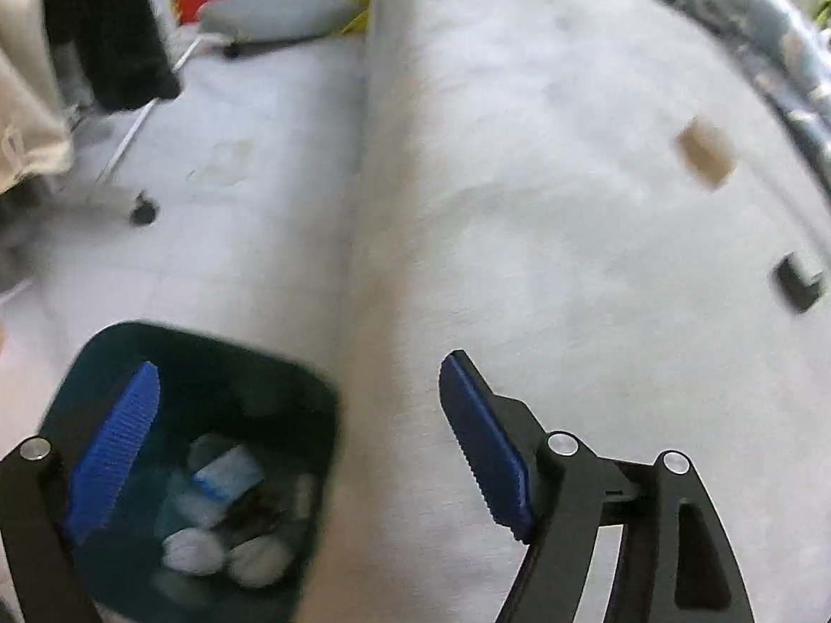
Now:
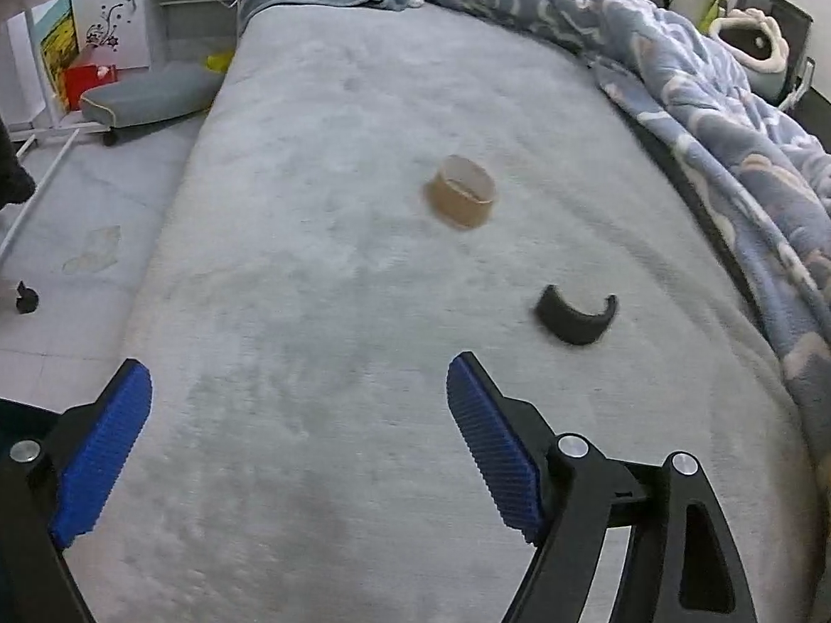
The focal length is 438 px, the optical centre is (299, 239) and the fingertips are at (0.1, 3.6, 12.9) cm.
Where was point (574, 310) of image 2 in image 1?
[803, 278]
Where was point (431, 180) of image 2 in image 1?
[681, 133]
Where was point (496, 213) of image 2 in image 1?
[728, 177]
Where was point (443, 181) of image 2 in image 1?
[699, 137]
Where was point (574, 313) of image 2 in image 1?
[806, 281]
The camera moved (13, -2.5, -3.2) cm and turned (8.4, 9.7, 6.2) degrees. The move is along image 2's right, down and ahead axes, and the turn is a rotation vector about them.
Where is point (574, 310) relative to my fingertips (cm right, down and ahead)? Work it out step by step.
Same point in image 1: (803, 278)
Lens distortion: too large to triangulate
Estimated depth ≈ 19.8 cm
Right of the camera ≈ 14.7 cm
Down from the camera ≈ 3.8 cm
Offset = (right, down, depth) - fingertips = (14.7, 3.8, 19.8) - (0.1, 3.6, 12.9) = (14.6, 0.2, 6.9) cm
If I closed now, would that point be between the fingertips? no
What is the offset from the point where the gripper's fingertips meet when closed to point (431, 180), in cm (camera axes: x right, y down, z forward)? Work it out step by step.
Same point in image 1: (681, 133)
Lens distortion: too large to triangulate
Estimated depth ≈ 30.3 cm
Right of the camera ≈ 9.5 cm
Down from the camera ≈ -4.2 cm
Offset = (right, down, depth) - fingertips = (9.5, -4.2, 30.3) - (0.1, 3.6, 12.9) = (9.4, -7.8, 17.4) cm
If I closed now, would that point be between the fingertips? no
